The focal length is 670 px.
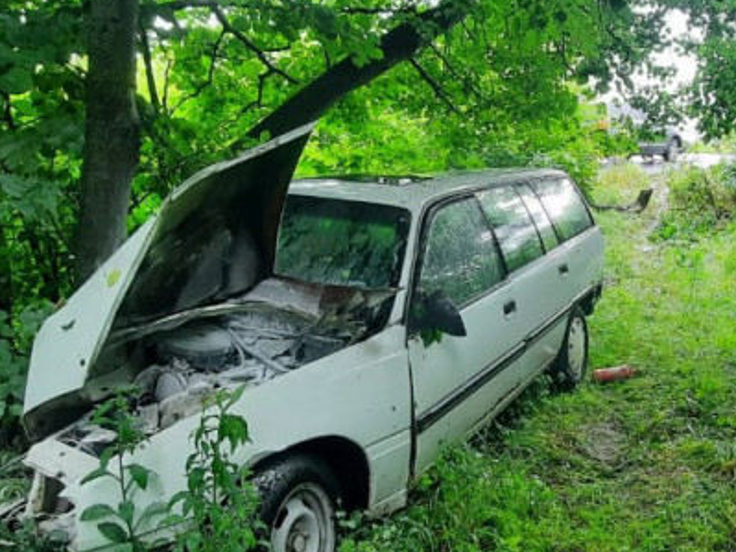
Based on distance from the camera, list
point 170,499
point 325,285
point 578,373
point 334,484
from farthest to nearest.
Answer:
point 578,373, point 325,285, point 334,484, point 170,499

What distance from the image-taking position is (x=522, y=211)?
455cm

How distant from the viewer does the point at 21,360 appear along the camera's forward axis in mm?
2974

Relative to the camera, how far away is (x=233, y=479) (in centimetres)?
225

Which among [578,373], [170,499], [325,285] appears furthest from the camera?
[578,373]

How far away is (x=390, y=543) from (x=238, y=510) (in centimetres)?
96

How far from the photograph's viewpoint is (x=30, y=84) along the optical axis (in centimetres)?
281

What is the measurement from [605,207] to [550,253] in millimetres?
7495

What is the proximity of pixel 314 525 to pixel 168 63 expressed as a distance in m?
3.35

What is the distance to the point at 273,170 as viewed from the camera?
10.8ft

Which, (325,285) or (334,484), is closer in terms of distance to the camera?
(334,484)

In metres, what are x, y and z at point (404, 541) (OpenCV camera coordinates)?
(0.17, 1.19, 2.94)

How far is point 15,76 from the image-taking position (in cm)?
273

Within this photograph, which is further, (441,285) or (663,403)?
(663,403)

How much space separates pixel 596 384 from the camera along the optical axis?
5.12 metres

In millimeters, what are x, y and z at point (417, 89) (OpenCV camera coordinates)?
(428, -1591, 5872)

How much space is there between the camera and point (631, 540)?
328 cm

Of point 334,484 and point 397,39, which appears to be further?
point 397,39

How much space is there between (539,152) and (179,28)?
19.3 feet

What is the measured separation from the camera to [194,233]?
3235 millimetres

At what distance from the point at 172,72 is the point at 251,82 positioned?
593mm

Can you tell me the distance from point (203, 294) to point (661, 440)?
119 inches

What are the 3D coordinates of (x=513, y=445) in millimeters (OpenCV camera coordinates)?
(913, 1067, 4145)
